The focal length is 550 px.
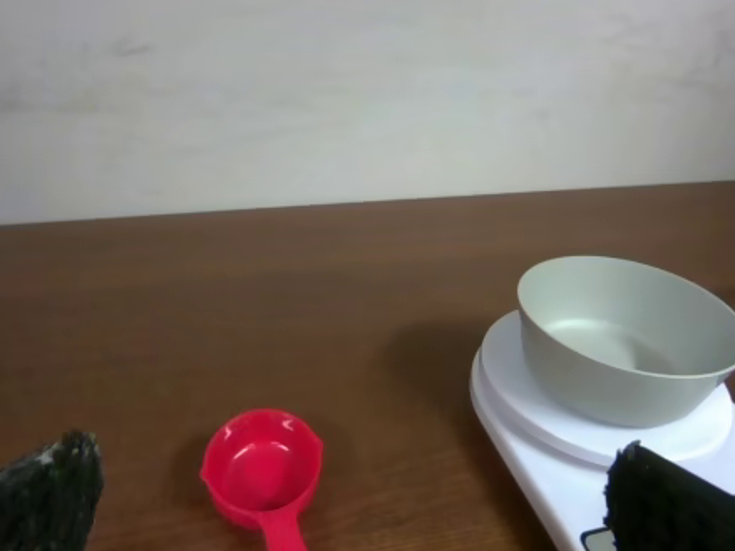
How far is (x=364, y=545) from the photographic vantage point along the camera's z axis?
0.27m

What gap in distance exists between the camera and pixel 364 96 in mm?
592

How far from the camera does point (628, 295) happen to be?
352 millimetres

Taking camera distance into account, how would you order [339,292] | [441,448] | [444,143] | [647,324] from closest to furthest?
[441,448]
[647,324]
[339,292]
[444,143]

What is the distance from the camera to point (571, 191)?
2.301 feet

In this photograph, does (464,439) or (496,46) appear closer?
(464,439)

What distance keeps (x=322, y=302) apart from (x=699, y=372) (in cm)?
27.0

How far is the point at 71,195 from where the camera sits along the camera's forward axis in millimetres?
572

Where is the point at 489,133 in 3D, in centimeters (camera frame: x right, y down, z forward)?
(14.5, -16.9, 64.7)

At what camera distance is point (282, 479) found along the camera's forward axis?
0.29m

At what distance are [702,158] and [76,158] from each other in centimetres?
77.9

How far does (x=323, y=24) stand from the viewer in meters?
0.55

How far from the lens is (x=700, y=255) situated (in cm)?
55.8

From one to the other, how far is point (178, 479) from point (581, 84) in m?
0.60

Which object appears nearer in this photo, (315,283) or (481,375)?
(481,375)

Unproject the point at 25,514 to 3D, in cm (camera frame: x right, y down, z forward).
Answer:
(-4.7, 3.3, 7.3)

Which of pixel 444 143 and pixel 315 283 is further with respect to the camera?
pixel 444 143

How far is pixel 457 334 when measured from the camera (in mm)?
421

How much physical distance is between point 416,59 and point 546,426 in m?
0.43

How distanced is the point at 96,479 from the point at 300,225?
0.50m

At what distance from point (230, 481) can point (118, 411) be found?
10.1cm

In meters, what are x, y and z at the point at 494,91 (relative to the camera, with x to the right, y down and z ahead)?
(0.146, -0.211, 0.625)

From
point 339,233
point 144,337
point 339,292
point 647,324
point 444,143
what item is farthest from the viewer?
point 444,143
